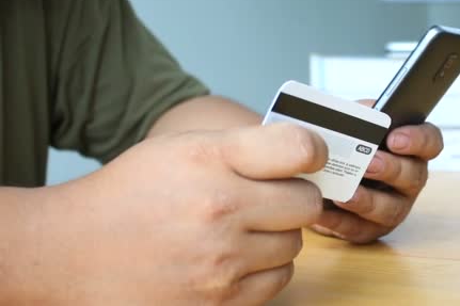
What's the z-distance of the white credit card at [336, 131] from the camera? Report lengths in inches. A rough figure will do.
27 inches, roughly.
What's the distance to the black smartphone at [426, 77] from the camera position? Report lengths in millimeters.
It's 790 millimeters away.
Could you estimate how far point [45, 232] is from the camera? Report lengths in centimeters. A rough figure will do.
The camera is 67 centimeters from point [45, 232].
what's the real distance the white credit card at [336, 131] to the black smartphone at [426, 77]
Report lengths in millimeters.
About 119 millimeters, straight-line.
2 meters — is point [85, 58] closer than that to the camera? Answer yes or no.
Yes
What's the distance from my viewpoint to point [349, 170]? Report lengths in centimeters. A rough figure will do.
Point [349, 170] sits about 72 centimeters away.
